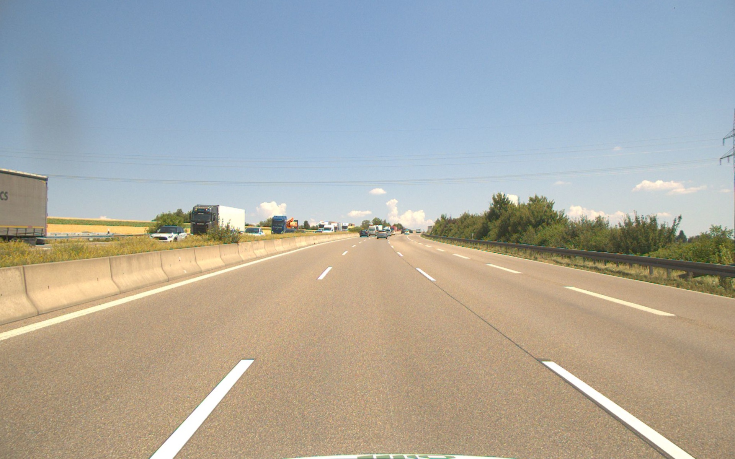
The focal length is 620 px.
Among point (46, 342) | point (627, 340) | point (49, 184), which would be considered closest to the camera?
point (46, 342)

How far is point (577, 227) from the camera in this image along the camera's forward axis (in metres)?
41.8

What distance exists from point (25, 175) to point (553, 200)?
1594 inches

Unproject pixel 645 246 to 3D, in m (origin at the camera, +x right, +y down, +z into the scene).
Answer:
(14.06, 1.05, 31.99)

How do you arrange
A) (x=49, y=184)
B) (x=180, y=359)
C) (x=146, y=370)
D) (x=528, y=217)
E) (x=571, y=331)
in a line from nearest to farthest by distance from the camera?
(x=146, y=370) < (x=180, y=359) < (x=571, y=331) < (x=49, y=184) < (x=528, y=217)

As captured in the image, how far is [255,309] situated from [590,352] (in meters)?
6.42

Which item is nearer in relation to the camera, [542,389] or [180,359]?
[542,389]

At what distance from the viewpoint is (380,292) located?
15613mm

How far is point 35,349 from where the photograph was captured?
7.76 m

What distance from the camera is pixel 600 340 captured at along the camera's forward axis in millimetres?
9249

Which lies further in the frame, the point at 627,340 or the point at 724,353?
the point at 627,340

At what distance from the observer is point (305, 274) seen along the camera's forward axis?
69.8ft

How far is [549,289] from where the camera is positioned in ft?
57.1

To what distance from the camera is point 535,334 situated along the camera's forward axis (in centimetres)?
950

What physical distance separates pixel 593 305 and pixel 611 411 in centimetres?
876

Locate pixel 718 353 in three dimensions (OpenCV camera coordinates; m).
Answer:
(4.60, 1.63, 8.26)

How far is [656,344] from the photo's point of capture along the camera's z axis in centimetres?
891

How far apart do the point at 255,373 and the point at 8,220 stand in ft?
97.0

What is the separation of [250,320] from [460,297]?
6050 mm

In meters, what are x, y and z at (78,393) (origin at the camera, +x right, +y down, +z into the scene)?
(-2.75, 1.48, 5.75)

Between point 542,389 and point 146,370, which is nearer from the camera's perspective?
point 542,389

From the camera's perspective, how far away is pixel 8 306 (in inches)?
382

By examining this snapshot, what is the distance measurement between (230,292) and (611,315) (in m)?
8.68
